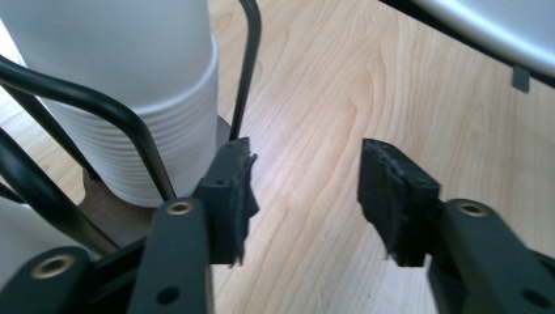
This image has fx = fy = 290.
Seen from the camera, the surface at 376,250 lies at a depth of 209 mm.
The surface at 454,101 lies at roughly 313 mm from the camera.
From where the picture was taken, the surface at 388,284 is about 198 mm away.
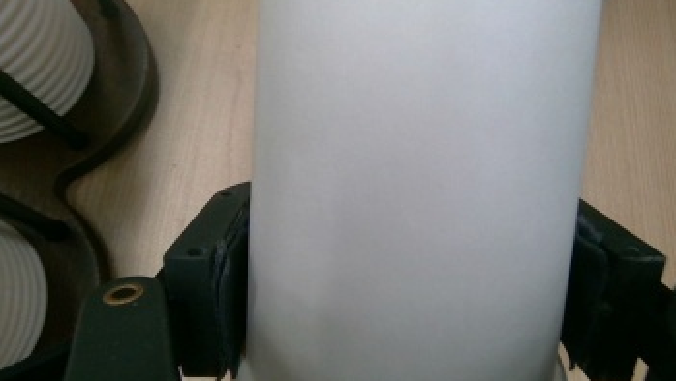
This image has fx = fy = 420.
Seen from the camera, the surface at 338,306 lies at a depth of 63 mm.
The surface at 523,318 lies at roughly 64 mm from the camera.
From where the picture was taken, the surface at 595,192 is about 203 mm away.
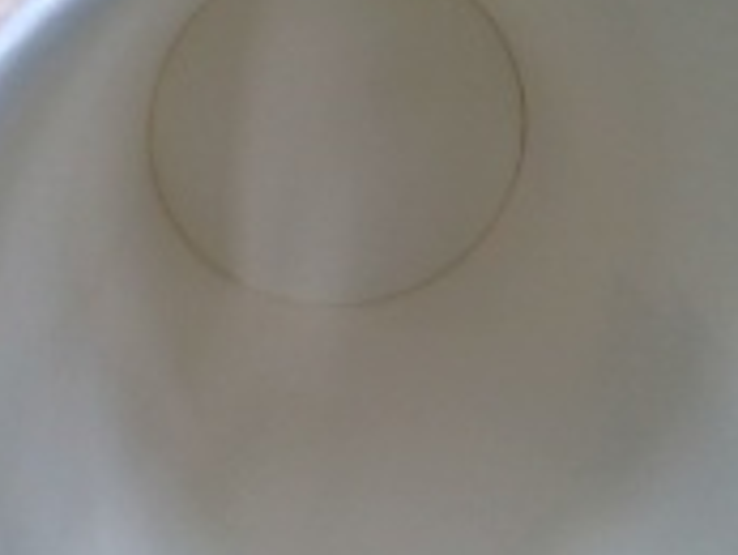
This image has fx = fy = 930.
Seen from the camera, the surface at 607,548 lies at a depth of 92 mm.
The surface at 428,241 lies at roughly 147 mm from the camera.
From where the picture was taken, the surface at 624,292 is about 105 mm away.
